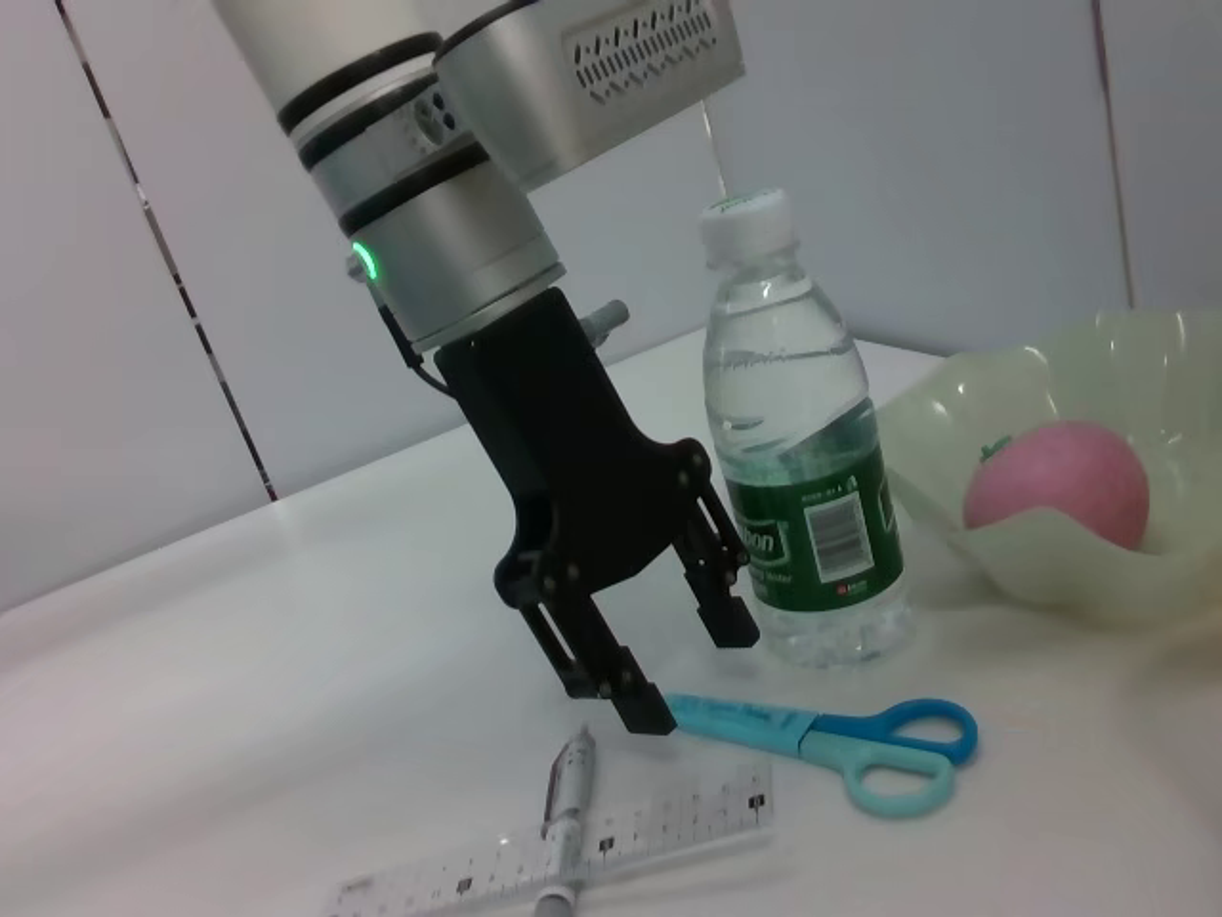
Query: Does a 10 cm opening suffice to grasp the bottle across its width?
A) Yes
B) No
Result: A)
